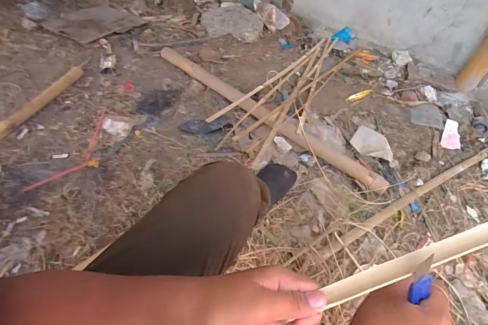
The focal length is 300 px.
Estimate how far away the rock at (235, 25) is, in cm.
145.8
